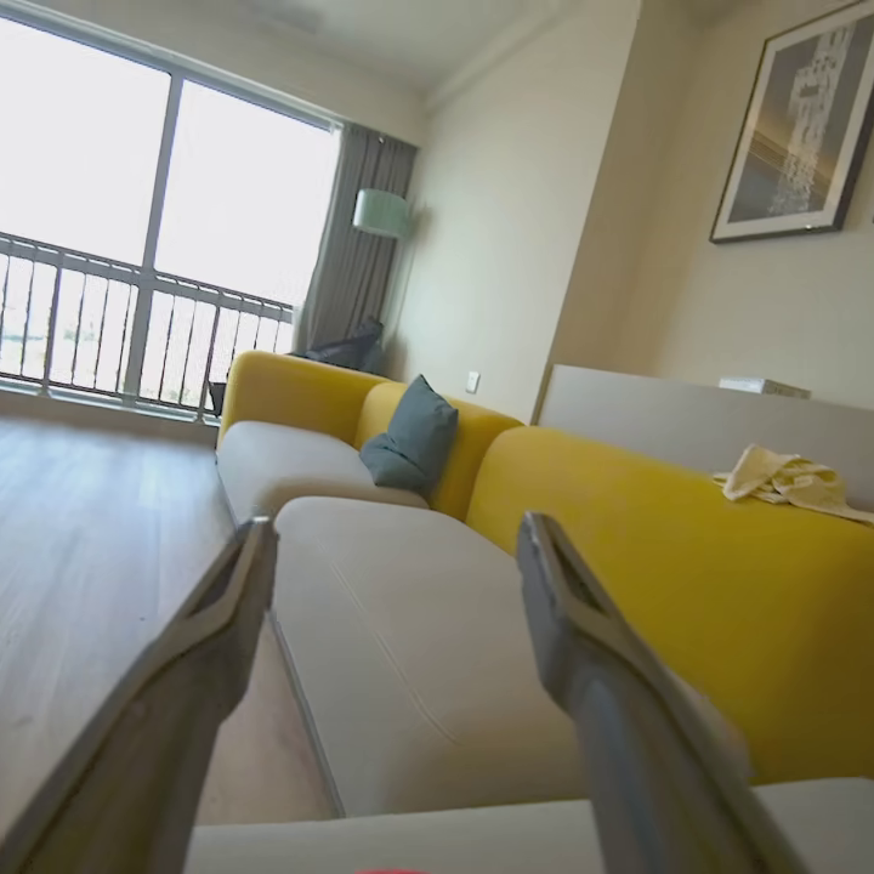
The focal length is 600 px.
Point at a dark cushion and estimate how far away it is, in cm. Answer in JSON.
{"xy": [407, 453], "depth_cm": 187.2}
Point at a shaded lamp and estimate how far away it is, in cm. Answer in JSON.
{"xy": [379, 204], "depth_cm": 328.7}
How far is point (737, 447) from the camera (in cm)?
125.9
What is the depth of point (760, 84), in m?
1.764
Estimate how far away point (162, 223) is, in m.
3.318
